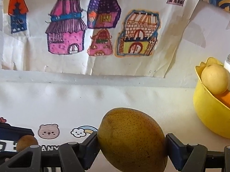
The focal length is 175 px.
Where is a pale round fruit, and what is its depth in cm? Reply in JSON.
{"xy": [216, 79], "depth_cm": 29.0}
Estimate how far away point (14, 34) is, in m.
0.269
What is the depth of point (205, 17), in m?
0.336
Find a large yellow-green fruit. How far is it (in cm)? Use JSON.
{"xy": [132, 143], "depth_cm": 11.2}
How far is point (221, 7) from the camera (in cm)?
32.2
